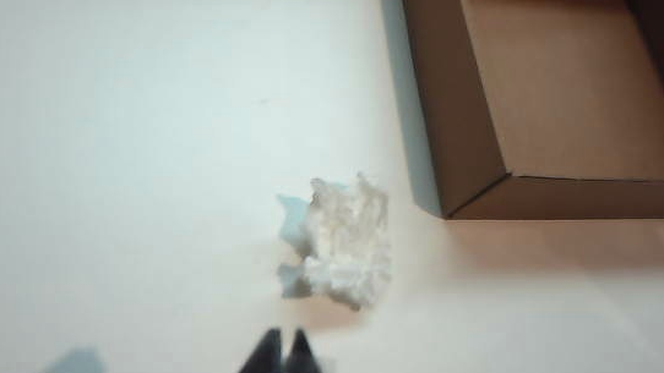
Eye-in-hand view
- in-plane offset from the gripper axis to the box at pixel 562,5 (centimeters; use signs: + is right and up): +17, -4
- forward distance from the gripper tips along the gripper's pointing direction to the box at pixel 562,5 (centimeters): 34
